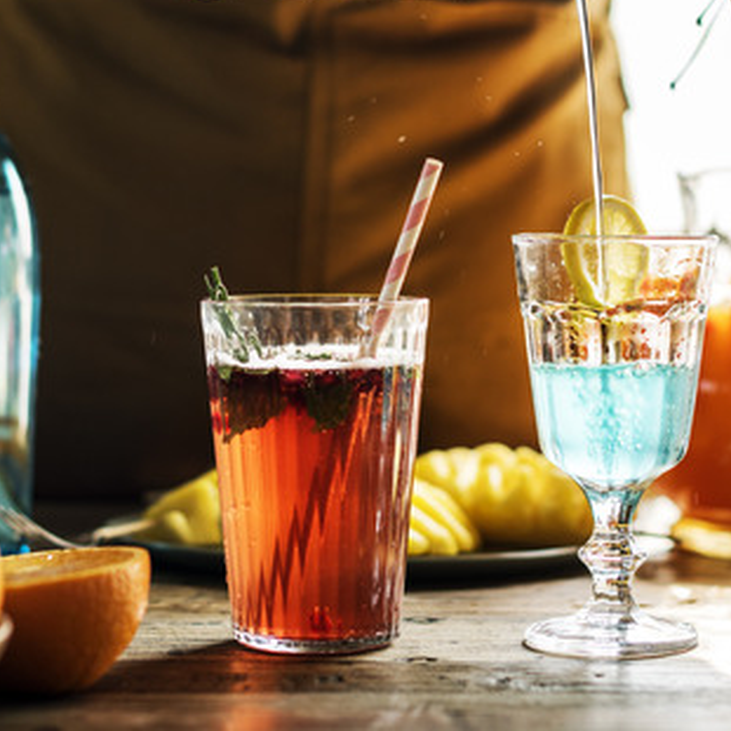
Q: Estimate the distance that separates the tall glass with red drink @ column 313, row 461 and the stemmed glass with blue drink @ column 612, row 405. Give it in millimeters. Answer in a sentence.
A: The segment joining the tall glass with red drink @ column 313, row 461 and the stemmed glass with blue drink @ column 612, row 405 has a length of 126 millimeters.
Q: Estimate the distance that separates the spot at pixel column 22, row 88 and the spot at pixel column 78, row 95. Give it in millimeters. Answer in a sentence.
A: The segment joining the spot at pixel column 22, row 88 and the spot at pixel column 78, row 95 has a length of 38 millimeters.
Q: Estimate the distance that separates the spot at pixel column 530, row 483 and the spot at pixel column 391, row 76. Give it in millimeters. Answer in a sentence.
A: The segment joining the spot at pixel column 530, row 483 and the spot at pixel column 391, row 76 has a length of 346 millimeters.
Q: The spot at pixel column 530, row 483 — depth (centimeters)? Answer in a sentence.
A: The depth of the spot at pixel column 530, row 483 is 118.8 centimeters.
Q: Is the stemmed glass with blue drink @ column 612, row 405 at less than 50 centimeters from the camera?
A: no
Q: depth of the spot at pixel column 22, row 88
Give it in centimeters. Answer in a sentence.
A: In this image, the depth of the spot at pixel column 22, row 88 is roughly 153.2 centimeters.
